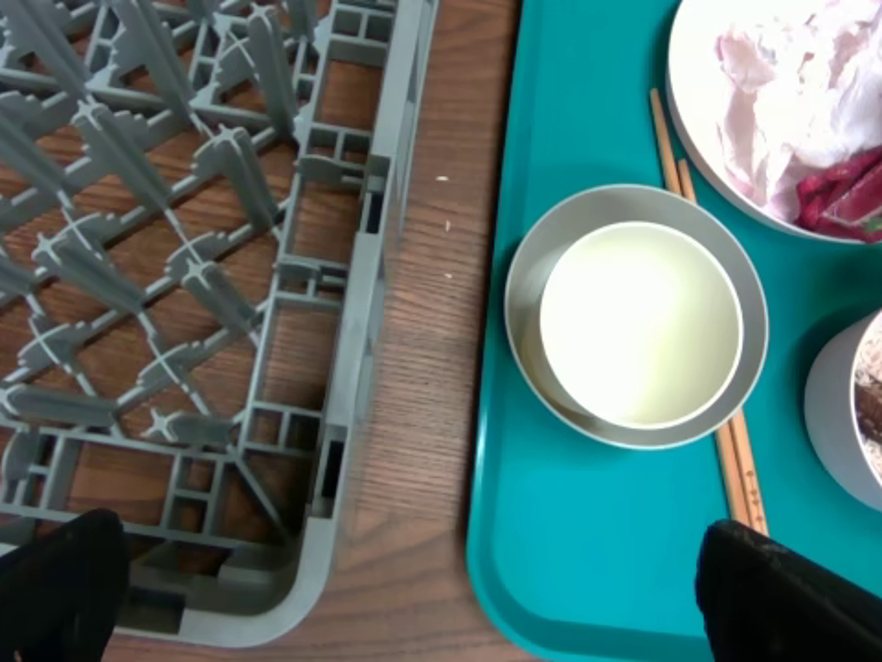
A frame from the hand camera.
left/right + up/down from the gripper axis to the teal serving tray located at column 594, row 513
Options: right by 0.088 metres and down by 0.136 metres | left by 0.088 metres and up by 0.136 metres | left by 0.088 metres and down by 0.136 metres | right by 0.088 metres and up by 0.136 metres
right by 0.088 metres and down by 0.136 metres
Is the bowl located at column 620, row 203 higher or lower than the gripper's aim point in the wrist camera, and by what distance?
Up by 0.004 metres.
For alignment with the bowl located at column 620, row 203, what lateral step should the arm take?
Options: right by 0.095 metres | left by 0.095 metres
right by 0.095 metres
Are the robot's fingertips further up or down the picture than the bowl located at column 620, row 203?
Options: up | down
down
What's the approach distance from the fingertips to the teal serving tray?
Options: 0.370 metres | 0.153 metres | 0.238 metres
0.153 metres
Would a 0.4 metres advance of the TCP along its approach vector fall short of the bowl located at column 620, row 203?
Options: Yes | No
No
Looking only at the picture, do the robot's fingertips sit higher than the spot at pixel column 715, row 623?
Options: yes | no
yes
